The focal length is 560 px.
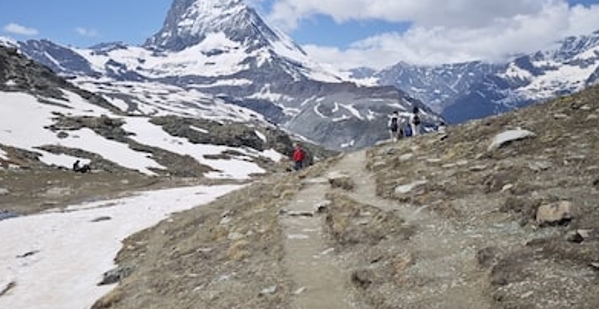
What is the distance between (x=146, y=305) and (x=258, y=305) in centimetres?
444

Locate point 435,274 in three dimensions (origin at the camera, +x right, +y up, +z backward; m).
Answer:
(2.89, -2.56, -12.17)

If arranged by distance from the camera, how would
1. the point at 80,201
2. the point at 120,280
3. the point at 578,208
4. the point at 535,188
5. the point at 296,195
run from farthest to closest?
the point at 80,201
the point at 296,195
the point at 120,280
the point at 535,188
the point at 578,208

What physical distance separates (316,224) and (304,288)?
5685mm

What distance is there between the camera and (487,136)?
24136 millimetres

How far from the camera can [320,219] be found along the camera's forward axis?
19318mm

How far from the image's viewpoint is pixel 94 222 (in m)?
30.1

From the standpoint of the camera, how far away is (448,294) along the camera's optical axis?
36.5 ft

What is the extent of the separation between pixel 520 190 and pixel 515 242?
355cm

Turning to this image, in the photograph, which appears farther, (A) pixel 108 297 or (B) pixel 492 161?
(B) pixel 492 161

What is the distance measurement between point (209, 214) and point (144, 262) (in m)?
5.29

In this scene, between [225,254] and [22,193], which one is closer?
[225,254]

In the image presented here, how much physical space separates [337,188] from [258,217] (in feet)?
13.8

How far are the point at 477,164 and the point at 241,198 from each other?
40.0ft

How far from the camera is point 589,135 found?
64.4 feet

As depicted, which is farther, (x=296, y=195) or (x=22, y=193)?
(x=22, y=193)

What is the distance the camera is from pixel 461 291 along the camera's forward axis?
1112cm

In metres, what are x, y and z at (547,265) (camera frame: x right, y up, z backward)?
(4.70, -2.11, -10.99)

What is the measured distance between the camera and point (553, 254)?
37.4ft

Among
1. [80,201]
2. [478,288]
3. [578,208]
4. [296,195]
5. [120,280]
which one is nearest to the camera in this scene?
[478,288]

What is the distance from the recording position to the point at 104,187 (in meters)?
48.0

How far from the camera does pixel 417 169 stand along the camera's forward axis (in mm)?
22724

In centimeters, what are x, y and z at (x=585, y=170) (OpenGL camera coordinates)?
(806, -44, -1627)
